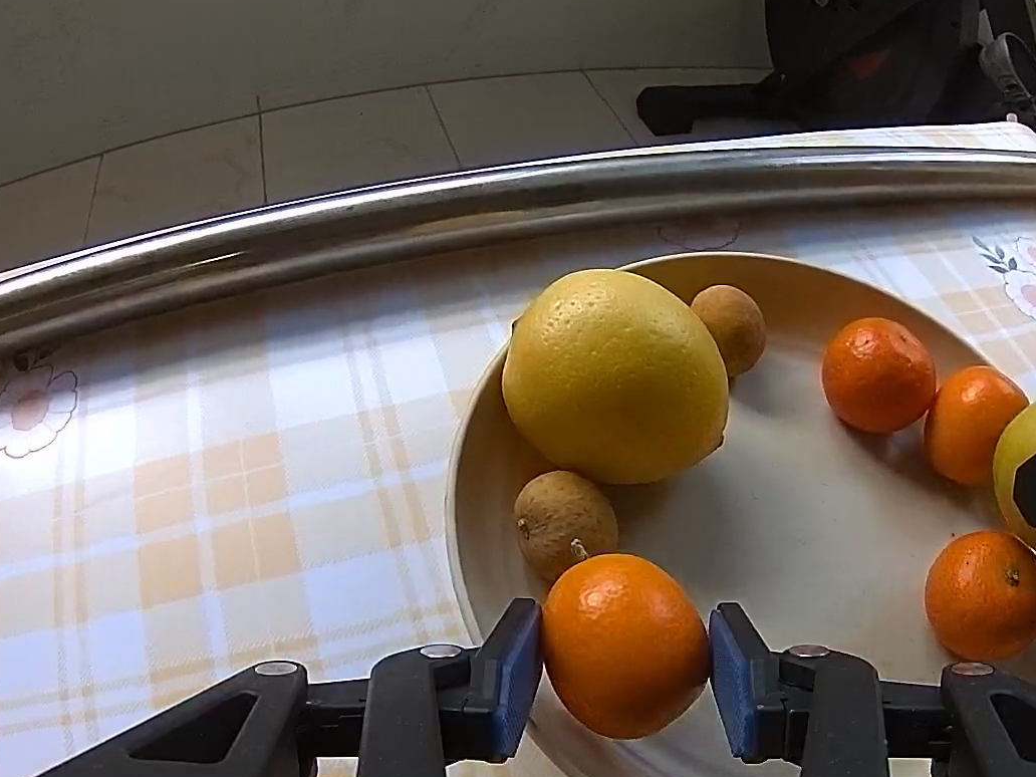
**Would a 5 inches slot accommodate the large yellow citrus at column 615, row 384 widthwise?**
Yep.

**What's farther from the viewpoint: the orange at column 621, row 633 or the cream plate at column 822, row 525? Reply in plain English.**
I'd go with the cream plate.

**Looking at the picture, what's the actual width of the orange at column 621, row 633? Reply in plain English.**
Somewhere near 1.2 inches.

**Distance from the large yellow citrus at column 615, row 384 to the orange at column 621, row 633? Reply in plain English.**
Just about 2.7 inches.

